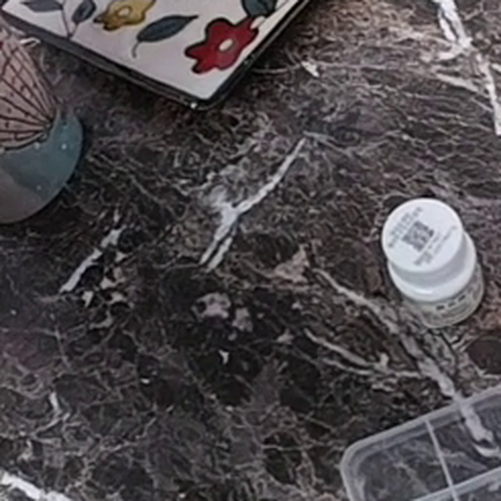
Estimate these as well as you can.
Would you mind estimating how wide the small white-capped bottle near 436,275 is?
Something like 1.1 inches.
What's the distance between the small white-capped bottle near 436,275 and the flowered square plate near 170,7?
Around 9.2 inches.
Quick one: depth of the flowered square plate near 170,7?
Roughly 13.4 inches.
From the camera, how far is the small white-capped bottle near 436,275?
8.3 inches.
